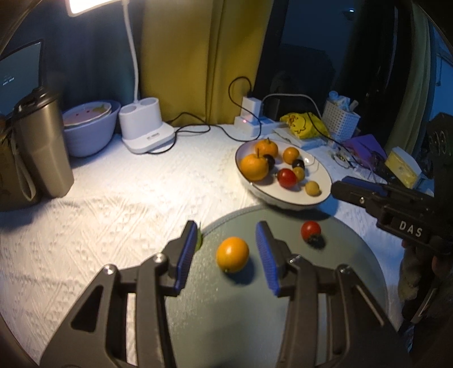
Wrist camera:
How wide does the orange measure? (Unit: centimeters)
A gripper closing on the orange needs an opening of about 3.3 cm.
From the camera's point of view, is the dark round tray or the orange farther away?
As for the orange and the dark round tray, the farther away is the dark round tray.
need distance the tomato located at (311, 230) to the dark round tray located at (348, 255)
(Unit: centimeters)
The distance of the tomato from the dark round tray is about 8.5 cm.
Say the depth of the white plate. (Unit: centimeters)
The scene depth at the white plate is 27.6 cm.
